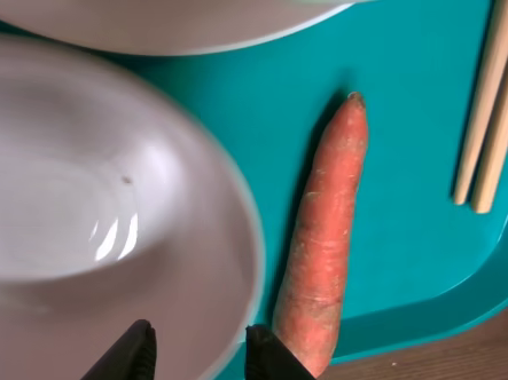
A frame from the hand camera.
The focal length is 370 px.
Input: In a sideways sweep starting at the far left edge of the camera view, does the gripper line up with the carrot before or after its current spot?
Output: After
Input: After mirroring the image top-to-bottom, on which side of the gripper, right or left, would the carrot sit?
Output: Right
